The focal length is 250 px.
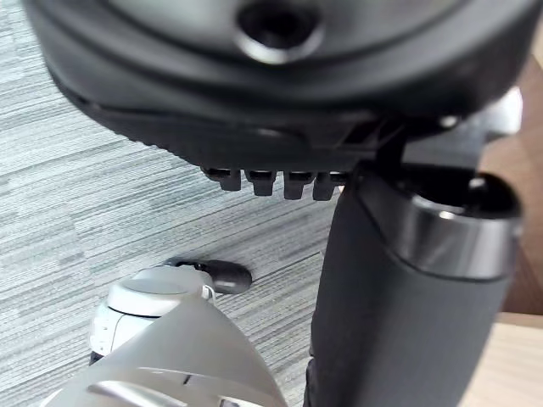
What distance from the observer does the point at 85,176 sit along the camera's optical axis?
0.55 m

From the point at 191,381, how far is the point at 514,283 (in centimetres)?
75.3

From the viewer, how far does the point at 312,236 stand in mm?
622

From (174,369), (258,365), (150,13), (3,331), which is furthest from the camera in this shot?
(3,331)

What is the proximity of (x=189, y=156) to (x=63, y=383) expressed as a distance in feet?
2.24

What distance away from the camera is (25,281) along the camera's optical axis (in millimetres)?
503

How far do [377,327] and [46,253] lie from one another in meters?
0.69

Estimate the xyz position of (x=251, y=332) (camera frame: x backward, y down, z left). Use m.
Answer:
(-0.563, 0.258, 0.066)

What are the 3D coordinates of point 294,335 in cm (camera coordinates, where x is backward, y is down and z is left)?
(-57.7, 27.1, -3.1)

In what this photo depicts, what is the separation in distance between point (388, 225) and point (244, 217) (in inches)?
22.43

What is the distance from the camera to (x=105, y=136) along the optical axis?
575 millimetres

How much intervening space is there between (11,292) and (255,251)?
0.49m

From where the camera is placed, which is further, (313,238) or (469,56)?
(313,238)

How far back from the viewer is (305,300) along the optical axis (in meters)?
0.59

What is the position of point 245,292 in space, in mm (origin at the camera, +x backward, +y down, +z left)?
(-576, 174, 81)

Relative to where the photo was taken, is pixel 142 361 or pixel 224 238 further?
pixel 224 238

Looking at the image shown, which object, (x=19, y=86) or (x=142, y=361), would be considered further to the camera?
(x=19, y=86)

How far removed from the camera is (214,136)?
5.3 cm

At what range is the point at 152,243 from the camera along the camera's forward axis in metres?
0.56

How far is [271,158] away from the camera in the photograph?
2.51 inches

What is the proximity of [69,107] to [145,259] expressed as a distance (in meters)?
0.39

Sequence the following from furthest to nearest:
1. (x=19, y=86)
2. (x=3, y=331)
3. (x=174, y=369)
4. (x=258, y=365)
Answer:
(x=19, y=86) → (x=3, y=331) → (x=258, y=365) → (x=174, y=369)

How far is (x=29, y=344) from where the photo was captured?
1.608ft
